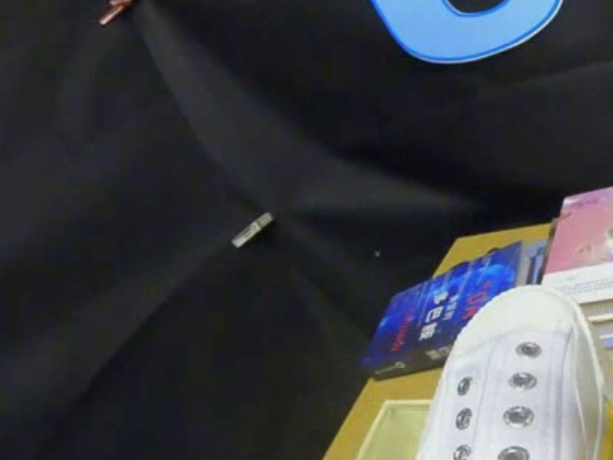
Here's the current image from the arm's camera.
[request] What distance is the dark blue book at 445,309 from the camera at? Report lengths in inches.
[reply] 24.7 in
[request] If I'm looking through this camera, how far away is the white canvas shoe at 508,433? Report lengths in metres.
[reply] 0.128 m
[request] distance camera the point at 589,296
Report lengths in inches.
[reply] 16.4 in
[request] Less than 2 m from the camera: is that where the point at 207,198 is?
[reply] yes
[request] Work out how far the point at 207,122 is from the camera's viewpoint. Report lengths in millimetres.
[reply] 1065 mm
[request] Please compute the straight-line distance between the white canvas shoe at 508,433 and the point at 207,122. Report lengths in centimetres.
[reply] 103.9 cm
